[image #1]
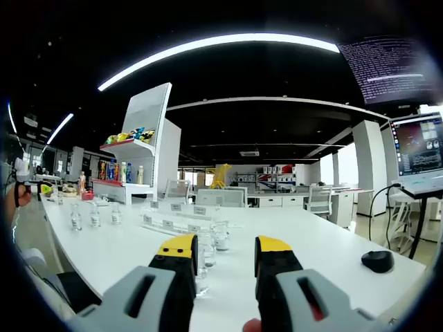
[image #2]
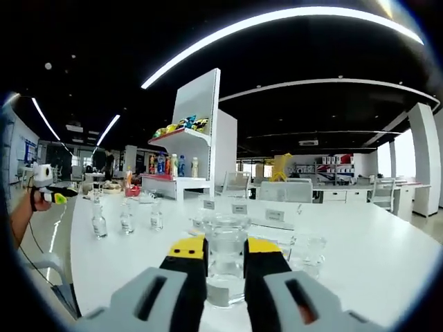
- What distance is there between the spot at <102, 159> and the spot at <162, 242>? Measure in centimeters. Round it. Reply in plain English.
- I'd say 745cm.
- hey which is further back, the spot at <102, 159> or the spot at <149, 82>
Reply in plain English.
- The spot at <102, 159>, by depth.
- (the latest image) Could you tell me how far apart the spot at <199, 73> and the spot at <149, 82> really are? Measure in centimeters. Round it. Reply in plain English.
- approx 99cm
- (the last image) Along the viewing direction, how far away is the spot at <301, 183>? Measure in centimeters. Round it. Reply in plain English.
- Maybe 105cm.
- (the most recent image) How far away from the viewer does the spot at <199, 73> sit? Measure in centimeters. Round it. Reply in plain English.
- 243cm.
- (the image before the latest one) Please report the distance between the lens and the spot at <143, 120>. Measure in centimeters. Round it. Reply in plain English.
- About 140cm.
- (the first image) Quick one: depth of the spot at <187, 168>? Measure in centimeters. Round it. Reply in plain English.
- 585cm from the camera.
